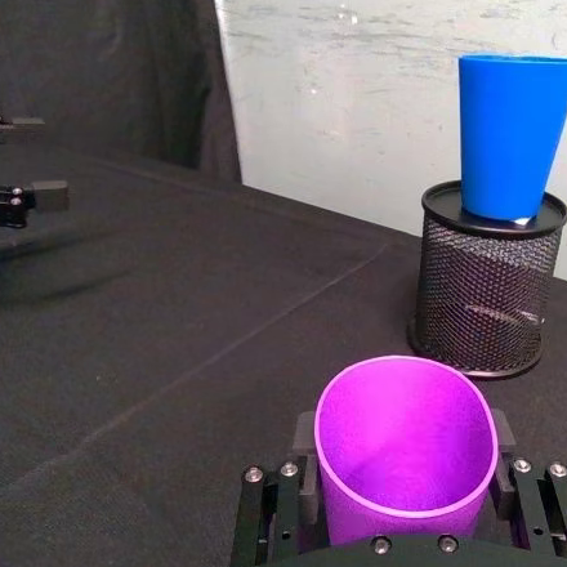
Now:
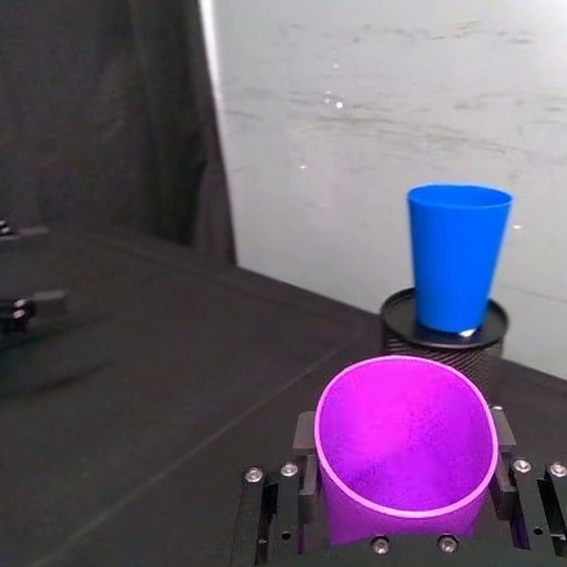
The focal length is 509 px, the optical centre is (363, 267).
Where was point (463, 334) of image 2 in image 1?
[517, 222]
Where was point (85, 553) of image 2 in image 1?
[103, 453]
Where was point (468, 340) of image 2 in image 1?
[523, 228]
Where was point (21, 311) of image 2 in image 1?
[18, 199]
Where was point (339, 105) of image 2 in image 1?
[354, 19]
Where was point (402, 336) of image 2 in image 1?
[448, 222]
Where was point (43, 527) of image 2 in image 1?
[55, 428]
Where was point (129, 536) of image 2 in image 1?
[149, 438]
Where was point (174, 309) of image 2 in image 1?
[184, 226]
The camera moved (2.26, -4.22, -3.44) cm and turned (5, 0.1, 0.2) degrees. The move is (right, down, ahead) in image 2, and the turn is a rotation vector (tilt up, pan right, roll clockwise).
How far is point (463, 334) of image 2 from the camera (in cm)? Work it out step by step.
Same point in image 1: (517, 222)
Lens distortion: small
Without the rotation = (517, 222) rotated by (-5, -0.1, -0.2) degrees = (515, 266)
Shift in y = 266 - 334 = -68 px
Pixels from centre = 266 - 267 = -1 px
Depth = (focal length × move down - pixels from centre × move ahead) / shift = (509 × (-4.22) - (-1) × (-3.44)) / (-68) = (-2147.98 - 3.44) / (-68) = -2151.42 / (-68) = 31.6 cm
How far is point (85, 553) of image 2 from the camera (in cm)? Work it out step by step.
Same point in image 1: (103, 453)
Lens distortion: small
Without the rotation = (103, 453) rotated by (-5, -0.1, -0.2) degrees = (93, 506)
Shift in y = 506 - 553 = -47 px
Pixels from centre = 506 - 267 = 239 px
Depth = (focal length × move down - pixels from centre × move ahead) / shift = (509 × (-4.22) - 239 × (-3.44)) / (-47) = (-2147.98 - (-822.16)) / (-47) = -1325.82 / (-47) = 28.2 cm
